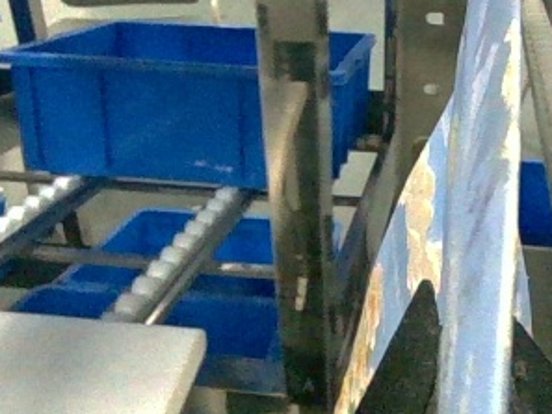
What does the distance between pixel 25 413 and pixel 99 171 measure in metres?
0.54

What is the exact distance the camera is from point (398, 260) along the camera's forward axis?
142 millimetres

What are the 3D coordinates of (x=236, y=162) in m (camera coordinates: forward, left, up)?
(1.021, 0.050, 0.060)

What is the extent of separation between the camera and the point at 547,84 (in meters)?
0.76

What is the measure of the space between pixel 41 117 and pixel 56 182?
91 mm

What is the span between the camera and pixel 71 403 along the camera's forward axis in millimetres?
586

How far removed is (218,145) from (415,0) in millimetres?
591

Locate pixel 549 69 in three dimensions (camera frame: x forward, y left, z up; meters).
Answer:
(0.799, -0.305, 0.153)

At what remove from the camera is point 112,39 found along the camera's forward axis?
4.209 ft

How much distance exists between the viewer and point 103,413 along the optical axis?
576 millimetres

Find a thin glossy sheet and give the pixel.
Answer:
(484, 78)

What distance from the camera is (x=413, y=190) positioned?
14.1 centimetres

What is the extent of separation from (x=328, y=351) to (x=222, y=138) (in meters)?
0.45

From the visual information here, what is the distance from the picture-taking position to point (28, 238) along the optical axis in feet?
3.19

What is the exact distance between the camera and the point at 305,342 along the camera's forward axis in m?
0.62
